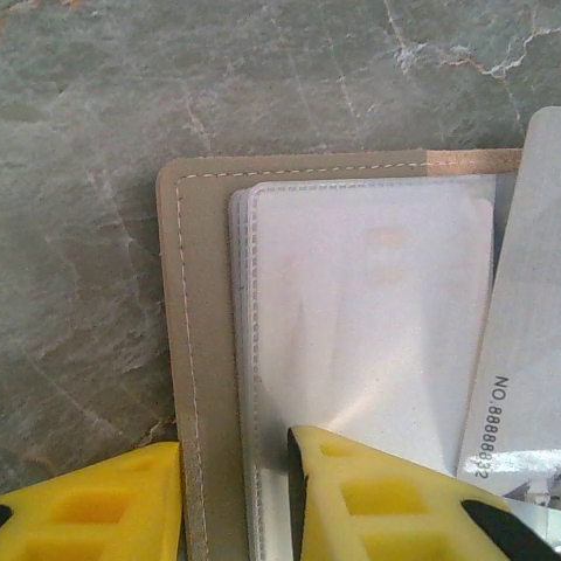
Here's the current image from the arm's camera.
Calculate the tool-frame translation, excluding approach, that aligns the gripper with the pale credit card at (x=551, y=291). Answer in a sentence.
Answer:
Go 6.7 centimetres to the right and 2.8 centimetres up.
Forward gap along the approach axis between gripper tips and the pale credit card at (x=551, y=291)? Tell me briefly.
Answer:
1.8 centimetres in the pointing direction.
